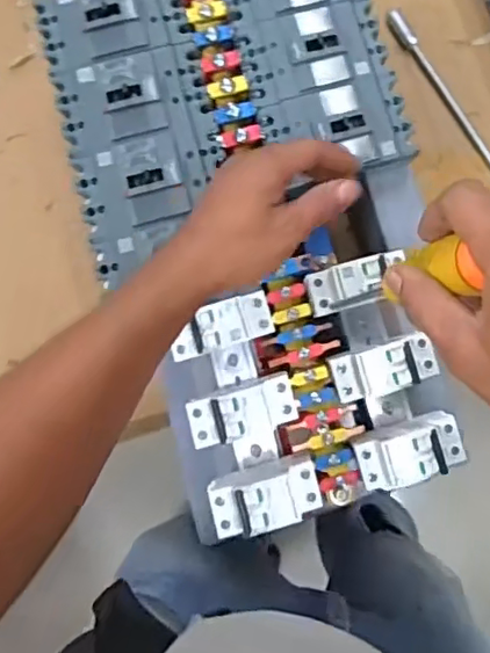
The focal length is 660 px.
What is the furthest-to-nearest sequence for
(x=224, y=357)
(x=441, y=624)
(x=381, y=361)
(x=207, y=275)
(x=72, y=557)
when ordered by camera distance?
(x=72, y=557) > (x=441, y=624) > (x=224, y=357) > (x=381, y=361) > (x=207, y=275)

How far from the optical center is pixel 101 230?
0.545 meters

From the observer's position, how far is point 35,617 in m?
1.192

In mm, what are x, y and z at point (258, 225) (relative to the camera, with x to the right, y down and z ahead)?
(9, -64, 404)

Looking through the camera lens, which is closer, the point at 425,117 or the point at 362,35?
the point at 362,35

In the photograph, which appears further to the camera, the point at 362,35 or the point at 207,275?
the point at 362,35

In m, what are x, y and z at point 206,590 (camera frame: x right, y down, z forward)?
(-0.031, 0.226, 0.632)

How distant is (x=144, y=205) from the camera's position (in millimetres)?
536

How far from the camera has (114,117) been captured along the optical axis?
53.8 centimetres

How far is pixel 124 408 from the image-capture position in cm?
41.0

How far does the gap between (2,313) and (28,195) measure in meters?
0.128

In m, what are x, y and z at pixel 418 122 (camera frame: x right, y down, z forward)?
(0.194, -0.229, 0.693)

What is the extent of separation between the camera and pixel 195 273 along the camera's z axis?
0.404 metres

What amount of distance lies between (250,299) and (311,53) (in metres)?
0.217

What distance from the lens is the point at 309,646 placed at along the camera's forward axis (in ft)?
1.396

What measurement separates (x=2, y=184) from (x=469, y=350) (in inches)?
22.96

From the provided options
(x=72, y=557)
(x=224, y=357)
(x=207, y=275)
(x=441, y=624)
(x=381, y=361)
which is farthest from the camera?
(x=72, y=557)

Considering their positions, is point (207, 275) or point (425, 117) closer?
point (207, 275)

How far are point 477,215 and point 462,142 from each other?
460mm

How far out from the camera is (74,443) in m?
0.388

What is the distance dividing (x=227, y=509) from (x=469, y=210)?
352mm

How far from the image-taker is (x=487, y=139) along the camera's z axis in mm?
687

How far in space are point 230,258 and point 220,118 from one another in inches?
8.72
